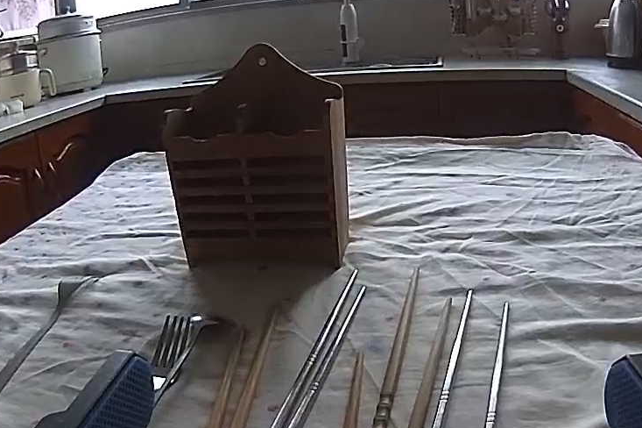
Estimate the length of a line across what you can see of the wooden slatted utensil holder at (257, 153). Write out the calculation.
Real span: about 19.2 cm
Opposite edges: (250, 48), (259, 262)
Span in pixels = sqrt((259 - 250)^2 + (262 - 48)^2) = 214 px
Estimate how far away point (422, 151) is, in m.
0.76
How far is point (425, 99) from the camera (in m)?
1.48
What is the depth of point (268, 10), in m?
2.01
